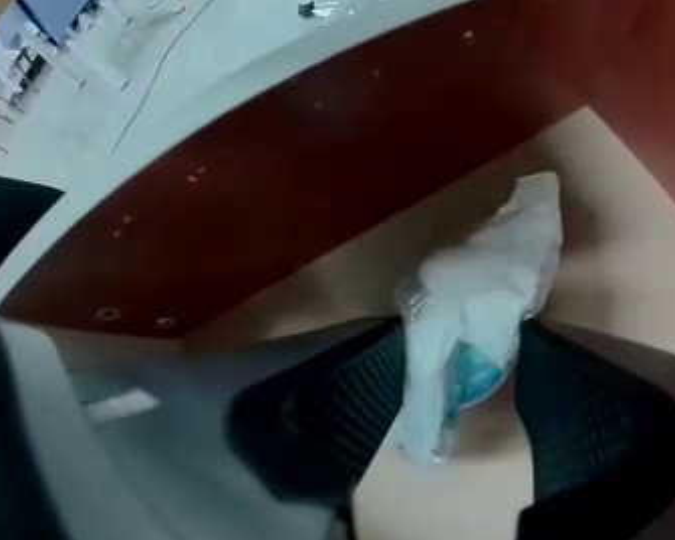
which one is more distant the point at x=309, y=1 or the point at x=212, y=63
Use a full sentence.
Looking at the point at x=309, y=1 and the point at x=212, y=63, the one further back is the point at x=212, y=63.
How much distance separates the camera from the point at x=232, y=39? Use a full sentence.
The point at x=232, y=39 lies at roughly 38.3 inches from the camera.
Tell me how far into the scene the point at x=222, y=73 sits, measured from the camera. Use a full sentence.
Seen from the camera, the point at x=222, y=73 lies at a depth of 37.0 inches.
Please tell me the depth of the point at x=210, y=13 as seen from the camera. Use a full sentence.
From the viewpoint of this photo, the point at x=210, y=13 is 43.1 inches away.
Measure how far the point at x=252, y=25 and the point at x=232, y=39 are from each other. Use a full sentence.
As the crow flies, the point at x=252, y=25 to the point at x=232, y=39 is 3.6 inches.
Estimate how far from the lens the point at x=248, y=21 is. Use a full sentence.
The point at x=248, y=21 is at a depth of 38.0 inches.
